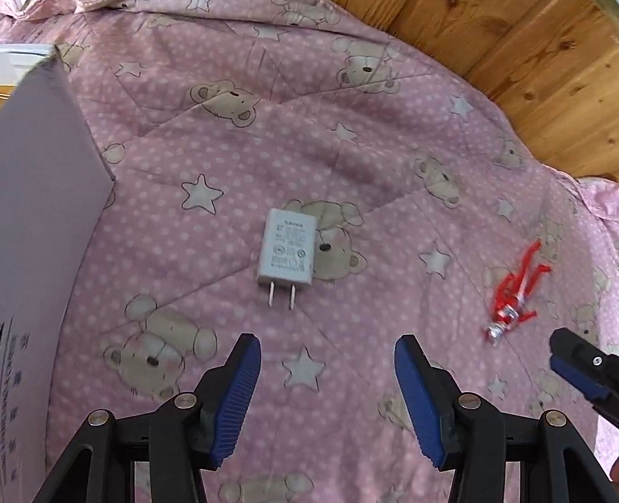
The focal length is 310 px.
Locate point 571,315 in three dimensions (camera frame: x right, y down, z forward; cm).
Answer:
(31.3, 7.5, 26.5)

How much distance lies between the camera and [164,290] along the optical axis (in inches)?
6.72

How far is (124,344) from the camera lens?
0.155 metres

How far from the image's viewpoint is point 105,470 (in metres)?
0.047

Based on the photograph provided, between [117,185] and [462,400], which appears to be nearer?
[462,400]

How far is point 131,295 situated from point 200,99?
142mm

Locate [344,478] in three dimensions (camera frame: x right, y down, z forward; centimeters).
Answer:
(2.1, 15.0, 16.5)

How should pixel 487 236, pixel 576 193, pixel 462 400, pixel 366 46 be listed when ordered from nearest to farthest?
1. pixel 462 400
2. pixel 366 46
3. pixel 487 236
4. pixel 576 193

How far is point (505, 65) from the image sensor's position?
8.72 inches

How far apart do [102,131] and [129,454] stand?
21.4 cm

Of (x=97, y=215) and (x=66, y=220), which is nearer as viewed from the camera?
(x=66, y=220)

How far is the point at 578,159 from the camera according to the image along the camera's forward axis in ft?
0.948

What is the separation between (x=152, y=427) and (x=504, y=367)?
0.274m

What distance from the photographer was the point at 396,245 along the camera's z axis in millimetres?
220

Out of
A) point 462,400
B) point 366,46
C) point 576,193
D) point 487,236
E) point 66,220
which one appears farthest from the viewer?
point 576,193

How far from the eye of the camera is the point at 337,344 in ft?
0.624

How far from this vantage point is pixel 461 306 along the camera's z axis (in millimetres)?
224

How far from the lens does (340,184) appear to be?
0.713 feet

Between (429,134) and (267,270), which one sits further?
(429,134)

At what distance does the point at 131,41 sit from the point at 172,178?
15.0cm

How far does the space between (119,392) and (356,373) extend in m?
0.151

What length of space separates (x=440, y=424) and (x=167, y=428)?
7.1 cm

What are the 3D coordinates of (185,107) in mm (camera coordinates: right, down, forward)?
(-91, -104, 193)
